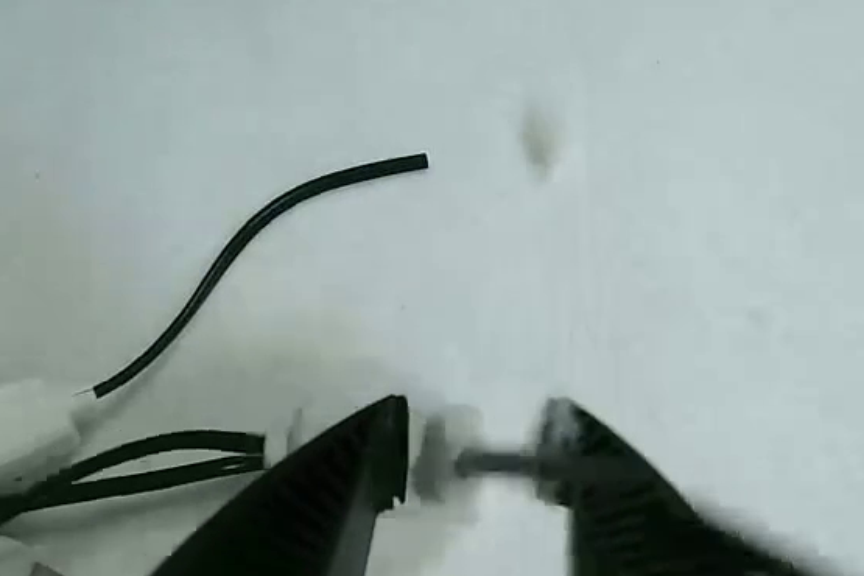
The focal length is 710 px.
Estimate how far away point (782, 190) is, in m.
0.223
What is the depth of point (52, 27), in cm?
25.0
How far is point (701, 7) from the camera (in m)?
0.242
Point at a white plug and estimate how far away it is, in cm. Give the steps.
Pixel: (14, 433)
Edge pixels: (4, 384), (29, 482)
Span in pixels = sqrt((29 - 4)**2 + (482 - 384)**2) = 101 px
Physical span ~ 3.0 cm
Distance = focal length * physical span / span in pixels = 710 * 3.0 / 101 = 21.1 cm
